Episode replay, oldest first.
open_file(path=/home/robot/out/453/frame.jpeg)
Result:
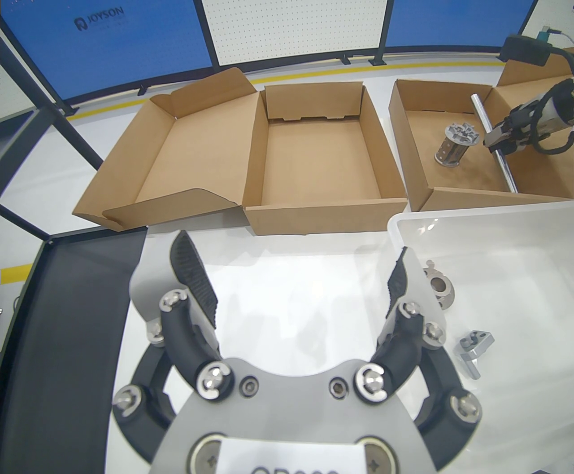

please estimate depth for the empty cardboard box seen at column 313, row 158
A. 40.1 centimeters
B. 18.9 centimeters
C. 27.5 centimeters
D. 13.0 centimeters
A.
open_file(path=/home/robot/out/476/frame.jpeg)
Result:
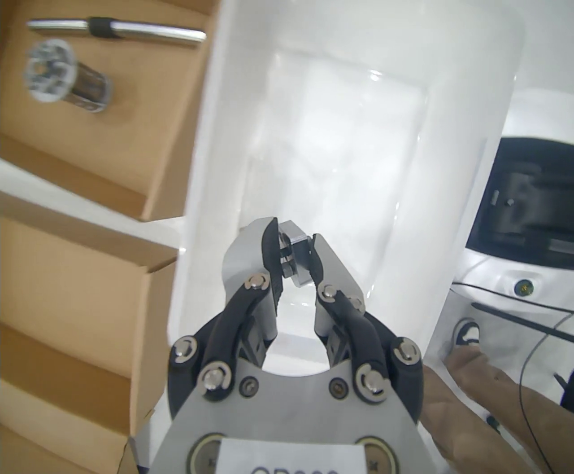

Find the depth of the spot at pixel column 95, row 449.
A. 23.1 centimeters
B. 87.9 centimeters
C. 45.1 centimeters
A.
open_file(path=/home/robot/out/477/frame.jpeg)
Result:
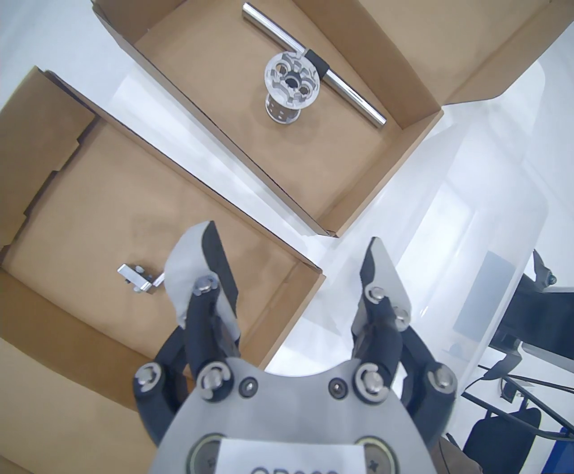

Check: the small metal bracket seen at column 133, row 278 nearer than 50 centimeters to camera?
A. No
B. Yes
B.
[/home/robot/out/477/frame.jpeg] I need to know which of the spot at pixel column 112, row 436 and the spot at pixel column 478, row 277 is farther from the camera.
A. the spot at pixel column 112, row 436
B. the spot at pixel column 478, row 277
B.
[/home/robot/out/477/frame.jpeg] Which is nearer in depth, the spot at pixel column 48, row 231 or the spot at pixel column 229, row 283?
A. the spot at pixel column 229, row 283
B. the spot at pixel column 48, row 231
A.
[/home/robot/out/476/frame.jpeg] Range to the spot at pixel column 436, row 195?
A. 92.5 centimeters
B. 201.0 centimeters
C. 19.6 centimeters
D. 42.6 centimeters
C.
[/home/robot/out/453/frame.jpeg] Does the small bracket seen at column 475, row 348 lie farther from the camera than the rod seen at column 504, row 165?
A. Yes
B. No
B.
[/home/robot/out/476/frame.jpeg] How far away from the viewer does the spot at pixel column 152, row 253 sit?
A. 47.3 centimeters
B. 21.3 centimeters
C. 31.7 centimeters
B.
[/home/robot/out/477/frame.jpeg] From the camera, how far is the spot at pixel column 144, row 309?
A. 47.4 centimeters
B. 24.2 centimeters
B.
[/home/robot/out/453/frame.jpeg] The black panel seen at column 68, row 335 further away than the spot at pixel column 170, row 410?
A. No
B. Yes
B.
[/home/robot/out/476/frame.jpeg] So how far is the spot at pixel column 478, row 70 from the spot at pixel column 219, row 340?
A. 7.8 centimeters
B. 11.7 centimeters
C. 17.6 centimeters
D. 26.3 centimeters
D.
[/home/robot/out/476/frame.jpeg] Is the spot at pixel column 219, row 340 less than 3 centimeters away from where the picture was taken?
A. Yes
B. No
B.
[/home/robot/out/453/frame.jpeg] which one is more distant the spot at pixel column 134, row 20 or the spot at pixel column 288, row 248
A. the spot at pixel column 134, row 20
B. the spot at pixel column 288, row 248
A.
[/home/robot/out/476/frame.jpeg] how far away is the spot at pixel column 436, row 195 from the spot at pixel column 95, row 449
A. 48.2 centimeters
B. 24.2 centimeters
A.
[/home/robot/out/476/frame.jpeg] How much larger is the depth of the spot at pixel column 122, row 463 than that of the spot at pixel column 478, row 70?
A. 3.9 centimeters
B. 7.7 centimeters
B.
